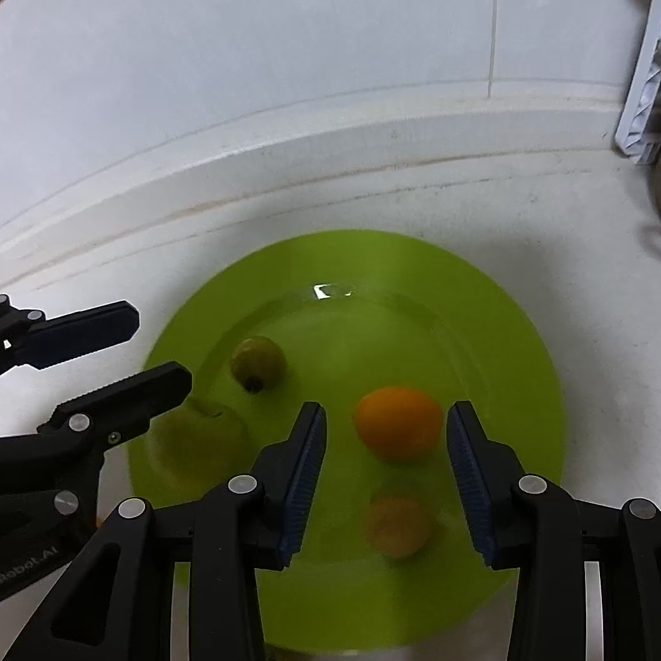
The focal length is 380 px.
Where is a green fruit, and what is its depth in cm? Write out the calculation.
Position in the image: (257, 364)
Edge pixels: (238, 344), (277, 383)
Span in the image = √((277 - 238)² + (383 - 344)²) = 55 px
Actual span ≈ 2.7 cm
Distance = focal length × actual span / span in the image = 380 × 2.7 / 55 = 18.7 cm
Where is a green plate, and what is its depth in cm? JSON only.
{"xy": [365, 311], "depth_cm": 21.0}
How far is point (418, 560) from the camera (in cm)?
13.6
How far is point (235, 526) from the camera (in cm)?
6.3
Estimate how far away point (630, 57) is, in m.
0.223
